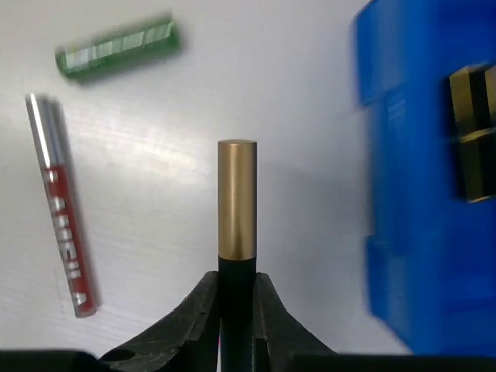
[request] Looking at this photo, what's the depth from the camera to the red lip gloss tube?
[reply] 23 cm
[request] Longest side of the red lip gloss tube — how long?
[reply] 13 cm
